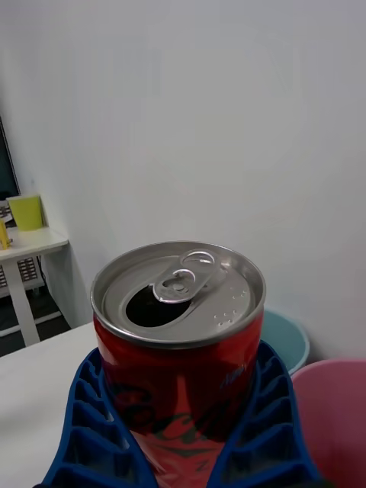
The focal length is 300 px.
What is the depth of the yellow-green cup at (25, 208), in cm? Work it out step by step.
Actual size ≈ 22.1 cm
Edges: (23, 197), (31, 230)
Size in pixels = sqrt((31 - 23)^2 + (230 - 197)^2) = 34 px
Distance from the camera = focal length * actual size / size in pixels = 300 * 22.1 / 34 = 195.0 cm
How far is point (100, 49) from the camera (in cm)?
69.0
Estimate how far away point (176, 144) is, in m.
0.537
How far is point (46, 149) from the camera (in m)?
1.305
